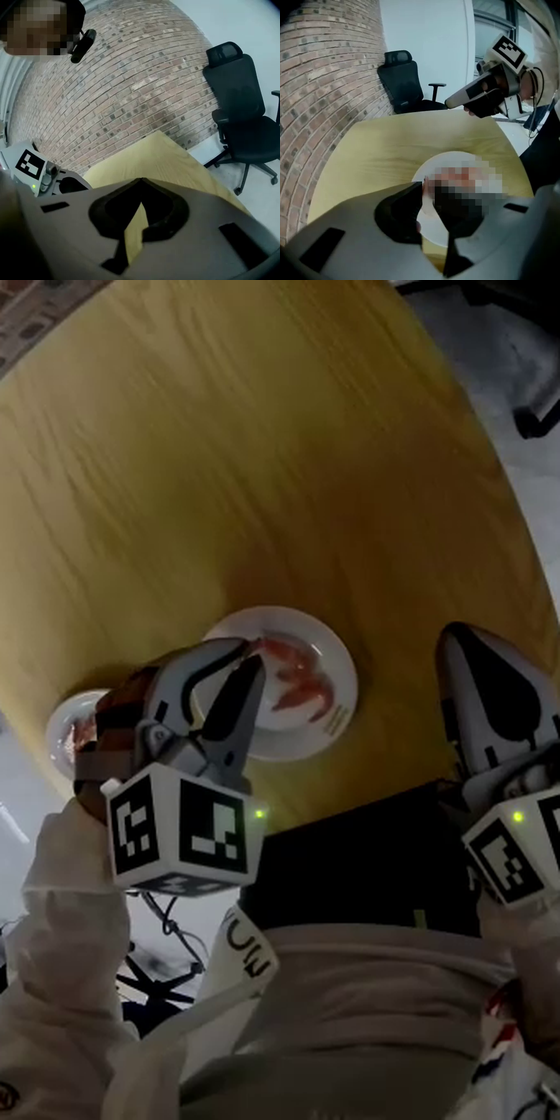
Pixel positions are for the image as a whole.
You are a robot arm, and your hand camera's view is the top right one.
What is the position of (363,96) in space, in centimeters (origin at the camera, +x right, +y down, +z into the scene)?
(-48.7, -36.9, 59.6)

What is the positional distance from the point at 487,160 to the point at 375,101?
0.960 m

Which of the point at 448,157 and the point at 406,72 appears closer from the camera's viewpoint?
the point at 448,157

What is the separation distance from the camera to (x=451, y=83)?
1.005 metres

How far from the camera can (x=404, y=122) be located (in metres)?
0.277

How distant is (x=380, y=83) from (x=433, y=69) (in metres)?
0.728

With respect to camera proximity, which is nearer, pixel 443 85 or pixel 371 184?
pixel 371 184

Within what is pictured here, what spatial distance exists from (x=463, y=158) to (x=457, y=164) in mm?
20

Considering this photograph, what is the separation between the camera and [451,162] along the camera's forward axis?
145mm

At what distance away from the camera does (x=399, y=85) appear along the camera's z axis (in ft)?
2.777

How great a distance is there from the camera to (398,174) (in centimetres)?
15.9

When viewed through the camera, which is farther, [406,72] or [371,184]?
[406,72]

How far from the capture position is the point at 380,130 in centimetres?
27.6

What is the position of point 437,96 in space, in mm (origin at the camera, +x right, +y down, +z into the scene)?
(262, -675, 1182)

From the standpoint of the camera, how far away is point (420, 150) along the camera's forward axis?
188 mm

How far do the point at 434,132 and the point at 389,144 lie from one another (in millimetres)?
129

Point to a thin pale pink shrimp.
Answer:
[426,187]

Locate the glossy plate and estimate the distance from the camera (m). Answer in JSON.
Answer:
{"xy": [452, 160], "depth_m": 0.146}

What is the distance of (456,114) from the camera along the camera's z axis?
0.262m
